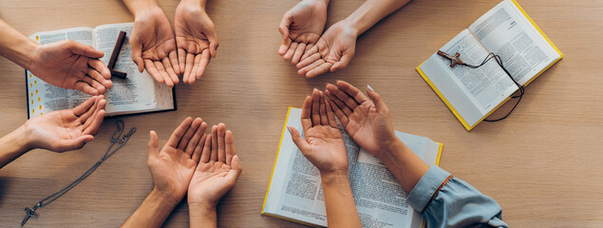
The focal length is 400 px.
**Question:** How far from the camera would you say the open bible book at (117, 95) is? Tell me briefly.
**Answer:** The distance from the camera to the open bible book at (117, 95) is 807 mm.

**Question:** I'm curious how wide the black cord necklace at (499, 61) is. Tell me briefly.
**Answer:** The black cord necklace at (499, 61) measures 133 mm across.

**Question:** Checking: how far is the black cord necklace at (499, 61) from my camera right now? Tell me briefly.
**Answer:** The black cord necklace at (499, 61) lies at roughly 813 mm from the camera.

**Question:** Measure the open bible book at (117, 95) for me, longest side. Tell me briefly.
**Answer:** Measured end to end, the open bible book at (117, 95) is approximately 300 mm.

